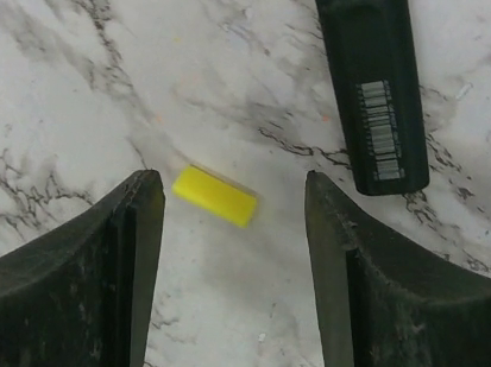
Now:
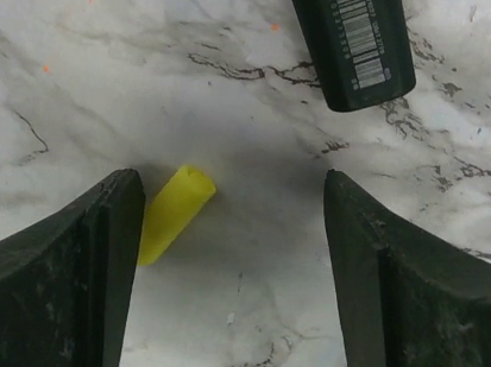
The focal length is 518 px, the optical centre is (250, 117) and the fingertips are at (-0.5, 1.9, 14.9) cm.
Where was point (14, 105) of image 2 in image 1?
[133, 140]
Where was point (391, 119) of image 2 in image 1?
[411, 207]
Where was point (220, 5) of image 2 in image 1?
[286, 96]
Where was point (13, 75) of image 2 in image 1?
[136, 120]
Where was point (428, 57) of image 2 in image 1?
[447, 164]
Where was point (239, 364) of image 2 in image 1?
out of view
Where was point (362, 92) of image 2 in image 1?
[380, 183]
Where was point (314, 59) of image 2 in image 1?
[348, 150]
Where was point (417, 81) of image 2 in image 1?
[432, 182]
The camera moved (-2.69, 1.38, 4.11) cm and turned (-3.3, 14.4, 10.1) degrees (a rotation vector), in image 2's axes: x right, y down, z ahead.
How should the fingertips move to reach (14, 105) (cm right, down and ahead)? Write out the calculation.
In image 1: (133, 140)
Lens distortion: small
Without the rotation = (133, 140) rotated by (3.3, -14.4, -10.1) degrees = (-10, 145)
Parallax in y = 145 - 105 = 40 px
Pixels from centre = 145 - 117 = 28 px
Depth = (focal length · move down - pixels from centre · move ahead) / parallax = (518 · 1.38 - 28 · 4.11) / 40 = (714.84 - 115.08) / 40 = 599.76 / 40 = 15.0 cm
Right of the camera = (x - centre x) · depth / focal length = (14 - 250) · 15.0 / 518 = -6.8 cm
Down from the camera = (y - centre y) · depth / focal length = (105 - 117) · 15.0 / 518 = -0.3 cm
From the fingertips = (right, down, depth) - fingertips = (-6.8, -0.3, 15.0) - (-0.5, 1.9, 14.9) = (-6.3, -2.2, 0.1) cm
If I closed now, would that point be between the fingertips? no
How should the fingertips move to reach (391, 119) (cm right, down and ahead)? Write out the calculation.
In image 1: (411, 207)
Lens distortion: small
Without the rotation = (411, 207) rotated by (3.3, -14.4, -10.1) degrees = (286, 156)
Parallax in x = 286 - 391 = -105 px
Pixels from centre = 286 - 250 = 36 px
Depth = (focal length · move right - pixels from centre · move ahead) / parallax = (518 · (-2.69) - 36 · 4.11) / (-105) = (-1393.42 - 147.96) / (-105) = -1541.38 / (-105) = 14.7 cm
Right of the camera = (x - centre x) · depth / focal length = (391 - 250) · 14.7 / 518 = 4.0 cm
Down from the camera = (y - centre y) · depth / focal length = (119 - 117) · 14.7 / 518 = 0.1 cm
From the fingertips = (right, down, depth) - fingertips = (4.0, 0.1, 14.7) - (-0.5, 1.9, 14.9) = (4.5, -1.8, -0.2) cm
If I closed now, would that point be between the fingertips? maybe
